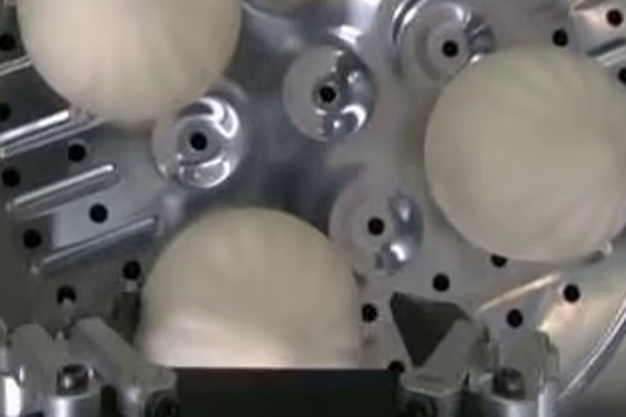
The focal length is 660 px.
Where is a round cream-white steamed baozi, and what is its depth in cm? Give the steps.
Location: (536, 156)
Edges: (537, 49), (537, 260)
Apparent size = 260 - 49 = 211 px
Real size ≈ 7.1 cm
Depth = focal length × real size / apparent size = 660 × 7.1 / 211 = 22.2 cm
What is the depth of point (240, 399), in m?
0.155
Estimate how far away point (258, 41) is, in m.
0.245
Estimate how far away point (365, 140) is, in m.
0.245
